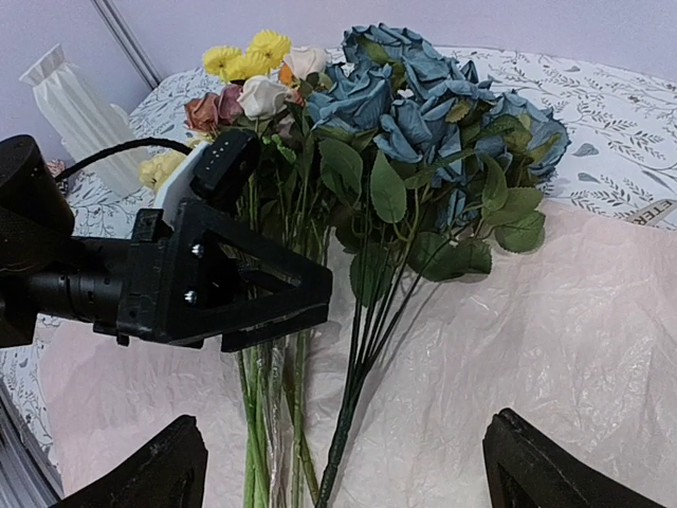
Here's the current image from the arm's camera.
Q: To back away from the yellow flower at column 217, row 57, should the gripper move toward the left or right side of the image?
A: right
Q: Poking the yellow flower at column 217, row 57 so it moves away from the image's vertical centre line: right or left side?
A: right
